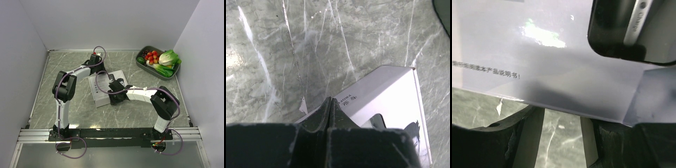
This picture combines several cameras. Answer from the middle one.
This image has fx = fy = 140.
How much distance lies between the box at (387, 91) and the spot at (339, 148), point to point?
I get 14.3 centimetres.
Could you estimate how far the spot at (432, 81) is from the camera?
Its depth is about 32.4 centimetres.
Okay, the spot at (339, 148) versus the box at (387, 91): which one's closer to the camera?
The spot at (339, 148) is closer.
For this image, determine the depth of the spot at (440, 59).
About 32.6 centimetres from the camera.
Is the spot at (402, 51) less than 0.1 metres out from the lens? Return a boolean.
False
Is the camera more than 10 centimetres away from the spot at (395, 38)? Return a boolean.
True
